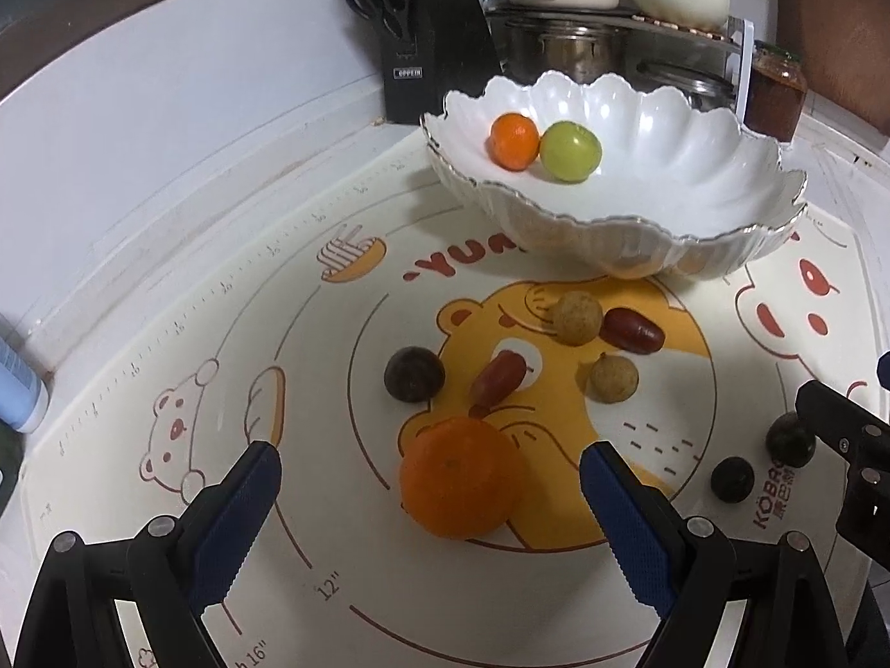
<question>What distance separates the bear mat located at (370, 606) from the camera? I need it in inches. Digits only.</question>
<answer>5.1</answer>
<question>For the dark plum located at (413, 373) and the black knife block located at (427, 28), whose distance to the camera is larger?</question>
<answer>black knife block</answer>
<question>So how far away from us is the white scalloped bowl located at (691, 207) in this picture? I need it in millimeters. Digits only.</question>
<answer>246</answer>
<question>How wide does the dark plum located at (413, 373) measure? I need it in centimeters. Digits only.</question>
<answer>2.8</answer>
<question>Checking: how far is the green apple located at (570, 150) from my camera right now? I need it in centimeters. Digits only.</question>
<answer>25.4</answer>
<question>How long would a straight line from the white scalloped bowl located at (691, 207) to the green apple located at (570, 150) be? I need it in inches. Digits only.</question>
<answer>4.2</answer>
